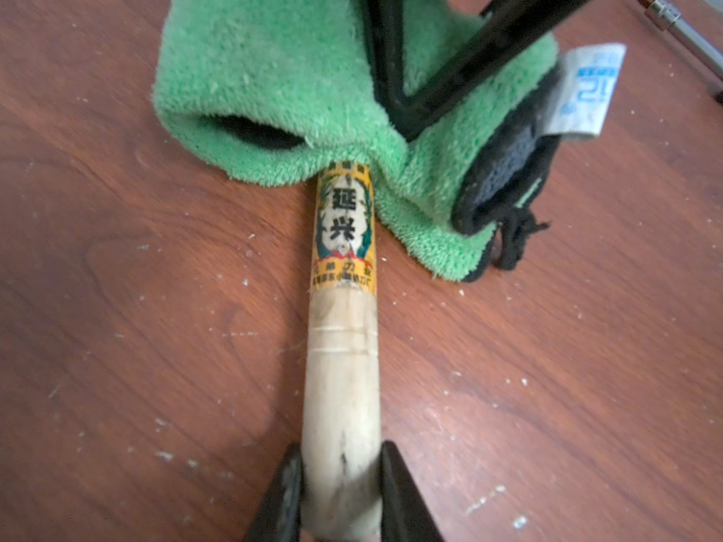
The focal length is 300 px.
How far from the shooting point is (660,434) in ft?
0.455

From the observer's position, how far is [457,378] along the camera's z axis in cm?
12.1

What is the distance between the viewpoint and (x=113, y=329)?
0.094 meters

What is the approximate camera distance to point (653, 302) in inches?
6.38

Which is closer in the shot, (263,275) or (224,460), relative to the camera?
(224,460)

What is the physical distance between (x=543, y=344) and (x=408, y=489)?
0.312 ft

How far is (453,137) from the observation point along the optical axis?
0.308 feet

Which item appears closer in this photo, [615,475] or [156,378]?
[156,378]

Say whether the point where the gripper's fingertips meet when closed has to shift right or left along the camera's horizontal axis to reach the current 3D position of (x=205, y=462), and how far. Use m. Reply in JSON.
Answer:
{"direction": "left", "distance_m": 0.042}

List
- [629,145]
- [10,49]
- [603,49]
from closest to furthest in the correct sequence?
[603,49] → [10,49] → [629,145]

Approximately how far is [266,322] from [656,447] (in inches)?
6.73

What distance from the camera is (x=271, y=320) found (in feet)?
0.354

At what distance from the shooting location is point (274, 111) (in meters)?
0.090

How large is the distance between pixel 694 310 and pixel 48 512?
0.277m

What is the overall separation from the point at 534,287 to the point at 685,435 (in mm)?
88

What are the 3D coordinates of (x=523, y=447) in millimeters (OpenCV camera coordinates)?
(62, 64, 120)

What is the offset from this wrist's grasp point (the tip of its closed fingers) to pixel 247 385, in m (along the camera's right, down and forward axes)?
(-0.032, -0.017, 0.005)

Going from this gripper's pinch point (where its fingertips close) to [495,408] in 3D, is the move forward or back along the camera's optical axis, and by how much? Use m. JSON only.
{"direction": "forward", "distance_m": 0.028}

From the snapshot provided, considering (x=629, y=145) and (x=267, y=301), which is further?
(x=629, y=145)

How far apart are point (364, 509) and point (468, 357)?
0.068m

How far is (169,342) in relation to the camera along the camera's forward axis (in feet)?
0.318

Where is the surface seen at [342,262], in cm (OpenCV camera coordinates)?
(-0.7, -0.2, 10.0)

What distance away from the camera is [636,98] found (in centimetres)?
21.5

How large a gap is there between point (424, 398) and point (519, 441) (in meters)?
0.041

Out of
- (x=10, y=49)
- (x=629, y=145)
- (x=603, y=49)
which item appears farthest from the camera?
(x=629, y=145)

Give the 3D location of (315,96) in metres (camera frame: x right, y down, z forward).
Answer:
(-0.014, -0.048, 0.091)

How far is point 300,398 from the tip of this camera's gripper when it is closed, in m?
0.021
